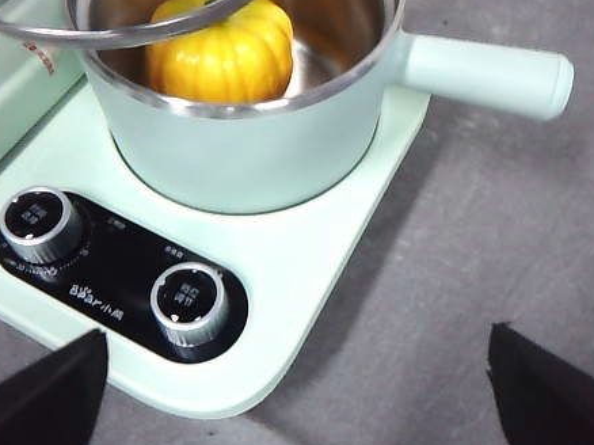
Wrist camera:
Euclidean distance, fingertips → the pumpkin at x=220, y=48? A rough figure will do. Use a full sentence.
From the fingertips, the distance to the pumpkin at x=220, y=48 comes to 22 centimetres.
